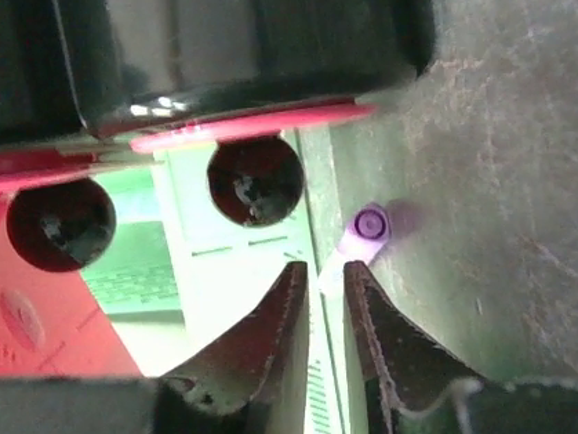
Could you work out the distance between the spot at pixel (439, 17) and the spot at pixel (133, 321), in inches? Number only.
18

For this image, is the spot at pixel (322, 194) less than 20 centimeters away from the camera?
no

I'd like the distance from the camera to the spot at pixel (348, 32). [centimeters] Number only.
10

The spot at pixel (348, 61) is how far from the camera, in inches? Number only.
4

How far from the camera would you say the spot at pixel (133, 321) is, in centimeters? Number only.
52

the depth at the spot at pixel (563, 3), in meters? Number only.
0.07

